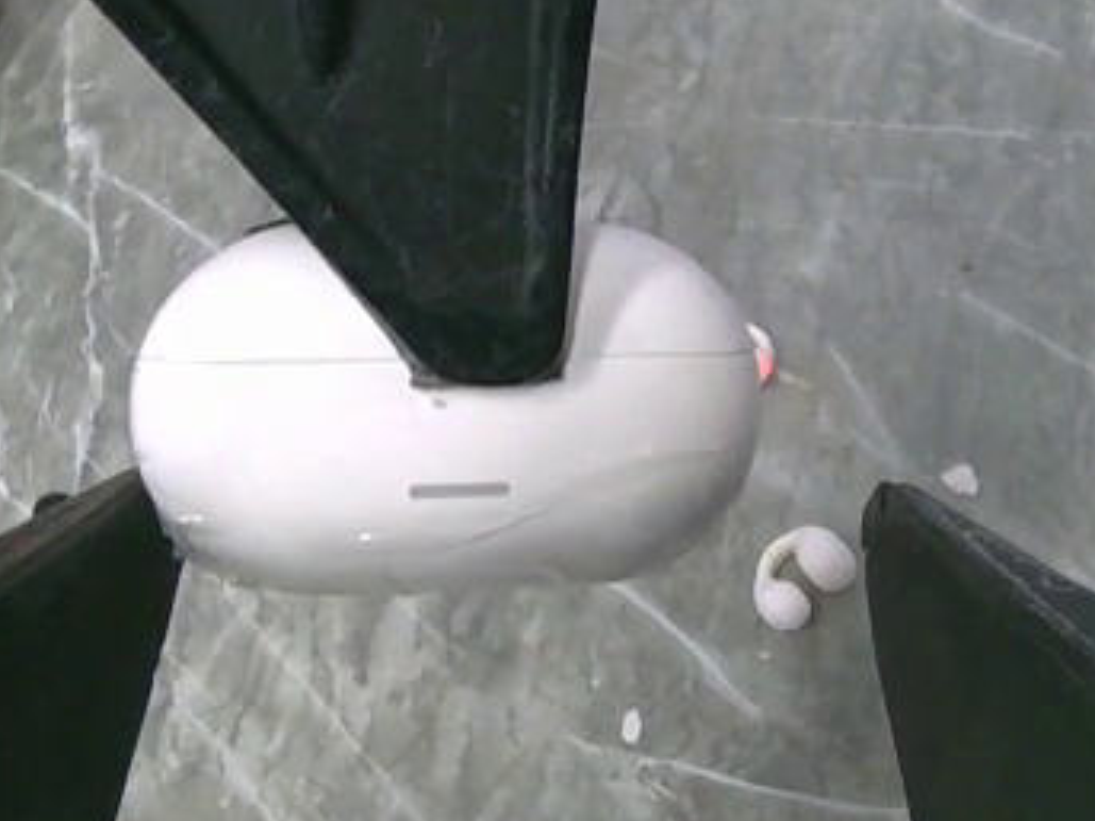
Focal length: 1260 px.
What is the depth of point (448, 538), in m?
0.13
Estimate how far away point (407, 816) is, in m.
0.32
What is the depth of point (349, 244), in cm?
11.5
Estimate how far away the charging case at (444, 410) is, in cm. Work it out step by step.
Real span ≈ 6.5 cm
Edges: (132, 410), (758, 410)
Span in pixels = 758 - 132 = 626 px
Depth = focal length * real span / span in pixels = 1260 * 6.5 / 626 = 13.1 cm
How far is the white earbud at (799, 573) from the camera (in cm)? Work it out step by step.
Real span ≈ 2.7 cm
Edges: (757, 608), (839, 541)
Span in pixels = sqrt((839 - 757)^2 + (608 - 541)^2) = 106 px
Depth = focal length * real span / span in pixels = 1260 * 2.7 / 106 = 32.1 cm
